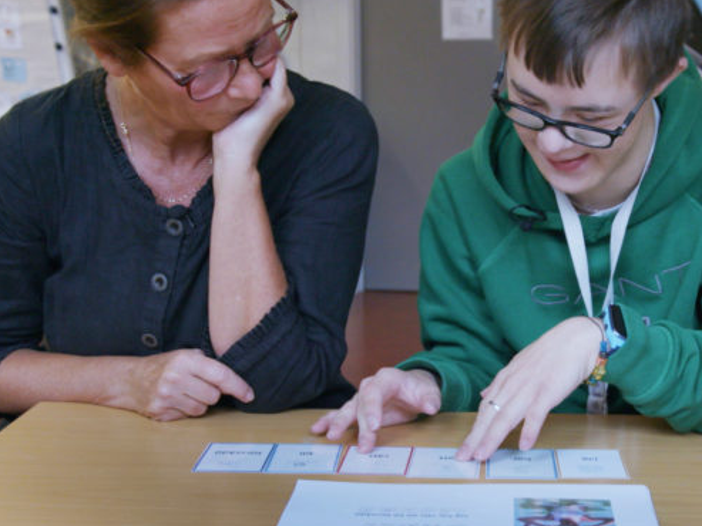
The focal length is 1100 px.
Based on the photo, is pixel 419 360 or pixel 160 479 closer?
pixel 160 479

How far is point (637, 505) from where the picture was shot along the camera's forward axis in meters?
0.97

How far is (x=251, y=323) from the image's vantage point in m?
1.39

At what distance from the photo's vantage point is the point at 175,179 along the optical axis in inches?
60.3

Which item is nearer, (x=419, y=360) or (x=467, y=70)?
(x=419, y=360)

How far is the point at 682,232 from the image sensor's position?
1351mm

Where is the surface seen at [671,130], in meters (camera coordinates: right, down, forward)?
(0.40, -0.17, 1.33)

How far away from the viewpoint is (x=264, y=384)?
132 cm

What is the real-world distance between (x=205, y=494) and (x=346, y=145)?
0.60m

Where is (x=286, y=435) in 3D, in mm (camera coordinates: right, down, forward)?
(-70, 192, 1231)

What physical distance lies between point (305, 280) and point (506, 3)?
0.44 m

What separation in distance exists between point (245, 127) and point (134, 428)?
408 mm

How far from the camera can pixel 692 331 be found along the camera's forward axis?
3.86ft

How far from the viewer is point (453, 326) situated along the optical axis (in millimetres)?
1473

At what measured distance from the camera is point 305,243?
145cm

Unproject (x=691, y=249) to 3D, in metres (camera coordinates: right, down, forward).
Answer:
(0.43, -0.02, 1.35)

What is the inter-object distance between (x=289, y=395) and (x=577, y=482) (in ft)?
1.40

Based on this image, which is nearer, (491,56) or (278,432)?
(278,432)

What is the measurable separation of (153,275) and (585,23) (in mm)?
655

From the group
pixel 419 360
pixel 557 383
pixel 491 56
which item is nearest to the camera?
pixel 557 383

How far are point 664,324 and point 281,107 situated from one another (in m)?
0.58

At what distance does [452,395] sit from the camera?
1.31 meters

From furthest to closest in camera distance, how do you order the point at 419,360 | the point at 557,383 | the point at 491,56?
the point at 491,56 > the point at 419,360 > the point at 557,383
